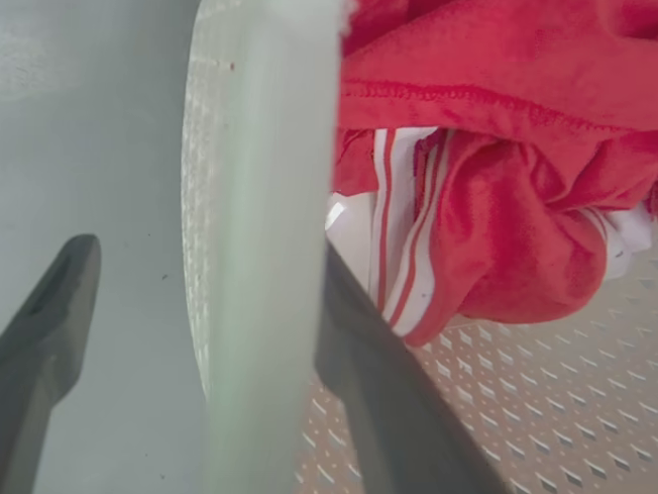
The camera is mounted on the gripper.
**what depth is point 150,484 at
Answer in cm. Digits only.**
25

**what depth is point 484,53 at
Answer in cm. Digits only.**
17

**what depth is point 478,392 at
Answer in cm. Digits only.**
26

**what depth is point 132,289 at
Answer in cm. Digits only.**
20

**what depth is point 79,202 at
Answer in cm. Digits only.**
18

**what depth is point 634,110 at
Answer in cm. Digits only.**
18

